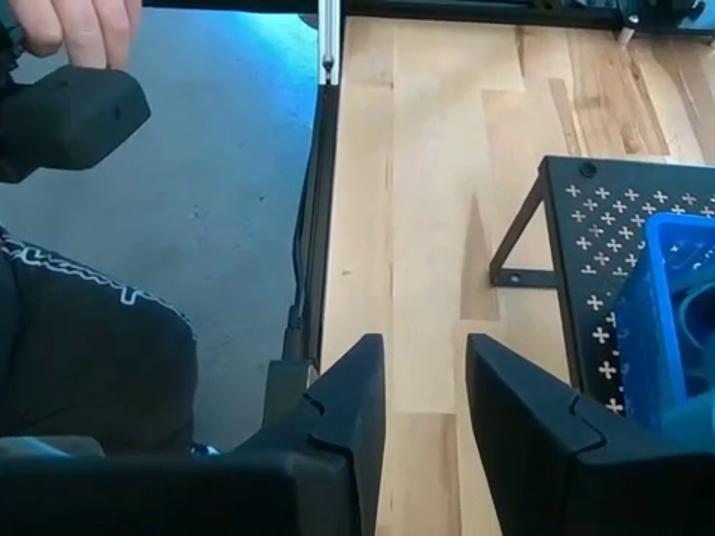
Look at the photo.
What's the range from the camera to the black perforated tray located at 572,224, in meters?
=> 0.235 m
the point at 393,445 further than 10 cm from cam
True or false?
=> true
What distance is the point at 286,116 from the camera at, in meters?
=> 1.585 m
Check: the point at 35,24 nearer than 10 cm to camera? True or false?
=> false
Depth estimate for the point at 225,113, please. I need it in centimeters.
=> 158.9 cm
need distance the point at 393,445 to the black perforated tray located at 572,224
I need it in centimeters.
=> 18.1 cm
